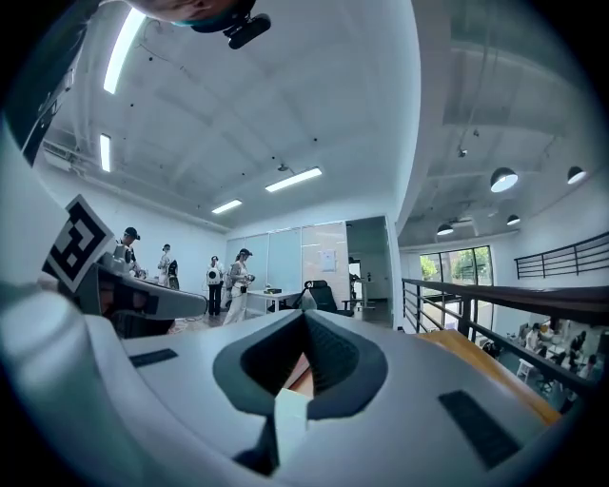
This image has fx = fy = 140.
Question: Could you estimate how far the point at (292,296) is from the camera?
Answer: 9.0 feet

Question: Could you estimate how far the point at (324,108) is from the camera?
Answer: 6.1 feet

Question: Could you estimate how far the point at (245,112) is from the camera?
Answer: 6.2 feet

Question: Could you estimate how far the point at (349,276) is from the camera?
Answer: 9.3 feet

